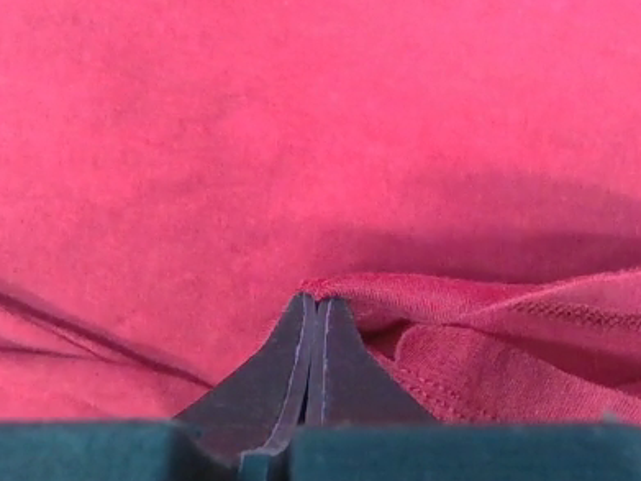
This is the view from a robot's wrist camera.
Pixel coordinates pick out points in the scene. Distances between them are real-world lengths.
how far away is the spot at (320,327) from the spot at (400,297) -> 57 millimeters.
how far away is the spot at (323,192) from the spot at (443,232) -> 36 millimeters.
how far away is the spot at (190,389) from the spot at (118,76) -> 92 millimeters.
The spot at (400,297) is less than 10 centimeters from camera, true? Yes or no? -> No.
